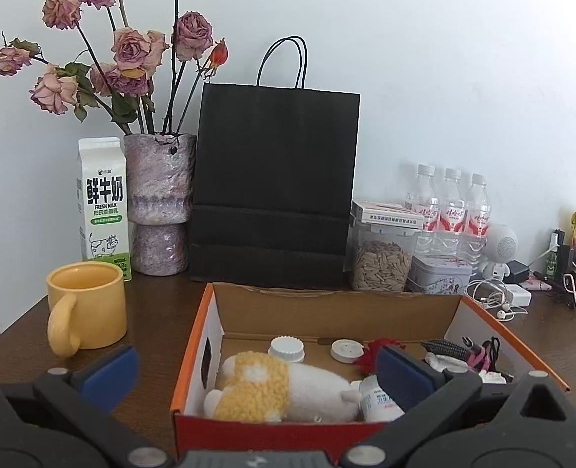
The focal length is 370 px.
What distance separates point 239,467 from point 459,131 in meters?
0.773

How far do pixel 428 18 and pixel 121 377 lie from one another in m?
0.797

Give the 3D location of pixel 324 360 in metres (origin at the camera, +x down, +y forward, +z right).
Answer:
(0.143, 0.406, 0.043)

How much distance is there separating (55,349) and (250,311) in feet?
0.741

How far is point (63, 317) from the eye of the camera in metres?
0.315

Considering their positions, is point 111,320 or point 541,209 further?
point 541,209

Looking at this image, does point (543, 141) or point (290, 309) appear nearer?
point (290, 309)

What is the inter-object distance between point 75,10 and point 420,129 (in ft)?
2.123

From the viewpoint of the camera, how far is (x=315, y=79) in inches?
25.83

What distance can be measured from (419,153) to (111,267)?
58.7 centimetres

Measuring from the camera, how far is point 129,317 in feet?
1.499

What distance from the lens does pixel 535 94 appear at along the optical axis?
0.674 meters

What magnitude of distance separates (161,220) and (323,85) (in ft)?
1.251

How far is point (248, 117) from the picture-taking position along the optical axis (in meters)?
0.569

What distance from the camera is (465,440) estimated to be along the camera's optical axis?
58mm

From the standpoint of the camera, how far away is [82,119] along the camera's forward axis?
0.493m

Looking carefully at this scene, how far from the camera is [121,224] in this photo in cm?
54.5

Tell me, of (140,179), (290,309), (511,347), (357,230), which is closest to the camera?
(511,347)

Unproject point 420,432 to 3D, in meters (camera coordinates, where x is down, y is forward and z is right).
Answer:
(0.040, 0.065, 0.028)

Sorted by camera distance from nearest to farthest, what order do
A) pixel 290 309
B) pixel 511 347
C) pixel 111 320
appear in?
pixel 511 347 < pixel 111 320 < pixel 290 309

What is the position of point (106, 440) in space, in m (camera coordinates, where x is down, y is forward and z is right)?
(0.039, 0.057, -0.034)

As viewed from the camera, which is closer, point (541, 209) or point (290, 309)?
point (290, 309)

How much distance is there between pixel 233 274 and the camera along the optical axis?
0.613m
